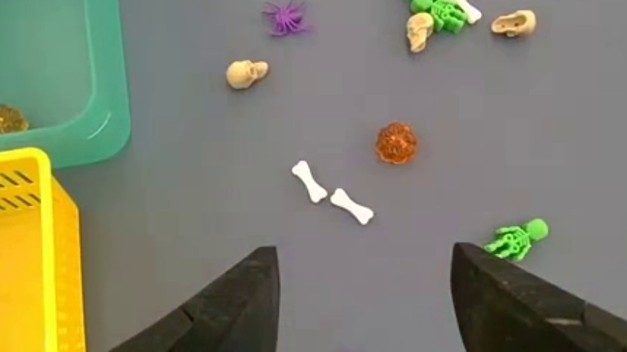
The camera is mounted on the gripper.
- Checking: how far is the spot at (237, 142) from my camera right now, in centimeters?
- It's roughly 28 cm from the lens.
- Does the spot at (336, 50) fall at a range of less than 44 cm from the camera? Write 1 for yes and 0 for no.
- 1
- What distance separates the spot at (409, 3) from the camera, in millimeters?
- 306 mm, roughly.
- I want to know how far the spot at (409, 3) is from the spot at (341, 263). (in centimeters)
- Estimated: 17 cm.
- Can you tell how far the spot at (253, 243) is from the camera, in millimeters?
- Somewhere near 264 mm.
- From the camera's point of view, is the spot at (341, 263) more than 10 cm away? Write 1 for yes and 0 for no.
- 1
